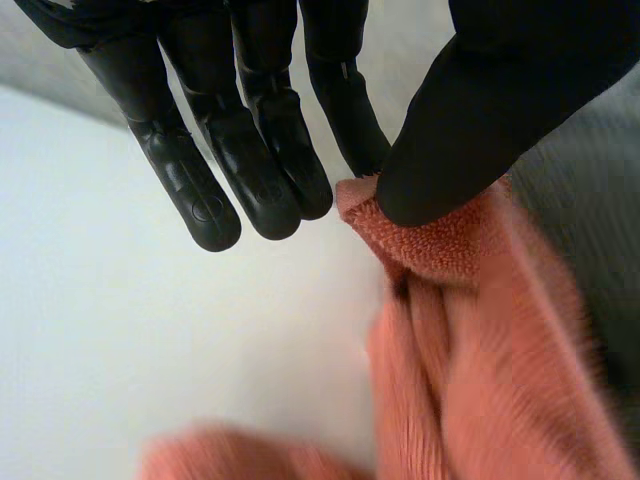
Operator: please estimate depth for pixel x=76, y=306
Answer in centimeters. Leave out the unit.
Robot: 34.9
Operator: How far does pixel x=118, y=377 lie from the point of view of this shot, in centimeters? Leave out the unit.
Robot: 32.7
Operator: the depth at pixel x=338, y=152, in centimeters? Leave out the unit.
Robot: 54.4
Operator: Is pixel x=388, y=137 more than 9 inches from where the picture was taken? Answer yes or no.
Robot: Yes.
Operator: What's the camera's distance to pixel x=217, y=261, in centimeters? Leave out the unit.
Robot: 40.6
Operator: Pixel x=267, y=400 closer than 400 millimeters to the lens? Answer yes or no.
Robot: Yes.
